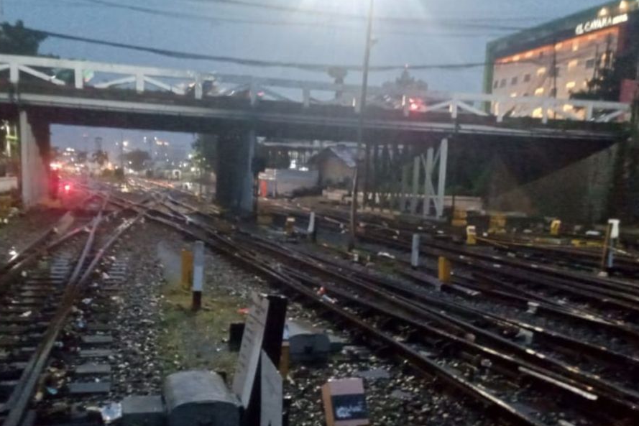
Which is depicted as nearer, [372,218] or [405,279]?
[405,279]

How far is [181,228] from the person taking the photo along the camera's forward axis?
75.3ft

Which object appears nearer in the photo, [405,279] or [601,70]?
[405,279]

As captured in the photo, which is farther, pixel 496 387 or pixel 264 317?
pixel 496 387

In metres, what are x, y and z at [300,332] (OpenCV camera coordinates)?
(-0.22, 1.37, 7.33)

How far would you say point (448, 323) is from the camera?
8881 mm

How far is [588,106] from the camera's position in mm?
30500

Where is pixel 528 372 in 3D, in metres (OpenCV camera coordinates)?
(2.18, 1.67, 6.73)

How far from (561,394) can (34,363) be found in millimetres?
5216

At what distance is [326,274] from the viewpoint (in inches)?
531

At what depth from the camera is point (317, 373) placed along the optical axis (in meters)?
6.83

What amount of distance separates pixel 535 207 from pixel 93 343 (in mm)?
29888

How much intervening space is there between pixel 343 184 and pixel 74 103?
34.0m

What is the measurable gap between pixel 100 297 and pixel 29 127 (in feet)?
59.6

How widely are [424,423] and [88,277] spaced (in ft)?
26.6

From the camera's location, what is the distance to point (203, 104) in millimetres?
25938

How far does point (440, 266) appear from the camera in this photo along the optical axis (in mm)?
13377

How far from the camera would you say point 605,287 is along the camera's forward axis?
13.1 meters

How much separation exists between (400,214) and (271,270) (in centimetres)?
2088

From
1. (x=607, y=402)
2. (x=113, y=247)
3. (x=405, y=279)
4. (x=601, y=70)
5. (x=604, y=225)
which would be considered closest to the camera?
(x=607, y=402)

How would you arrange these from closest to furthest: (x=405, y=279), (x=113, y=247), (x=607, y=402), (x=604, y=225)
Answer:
(x=607, y=402)
(x=405, y=279)
(x=113, y=247)
(x=604, y=225)

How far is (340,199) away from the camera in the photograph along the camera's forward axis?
47.4 metres

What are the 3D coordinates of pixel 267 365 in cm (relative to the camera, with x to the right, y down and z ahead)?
(-29, 84, 352)
